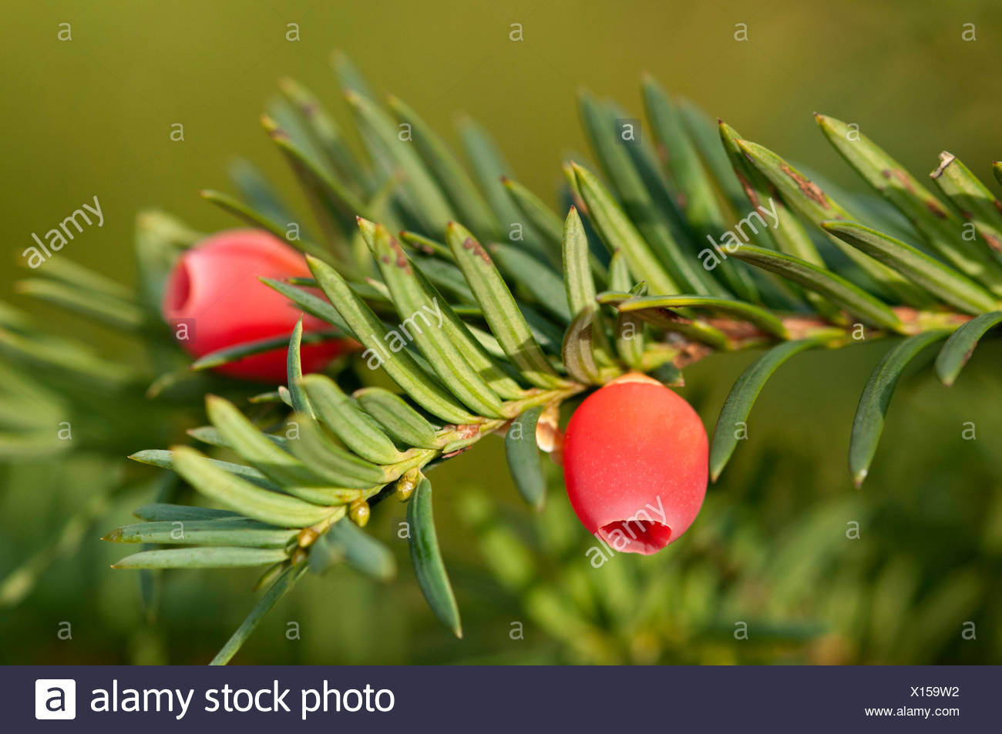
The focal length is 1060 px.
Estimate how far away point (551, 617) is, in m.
0.096
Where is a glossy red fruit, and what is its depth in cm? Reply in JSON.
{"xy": [240, 303], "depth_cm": 8.2}
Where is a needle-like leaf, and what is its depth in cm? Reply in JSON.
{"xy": [824, 284], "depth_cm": 6.7}
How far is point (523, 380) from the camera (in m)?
0.070
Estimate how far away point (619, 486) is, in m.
0.064
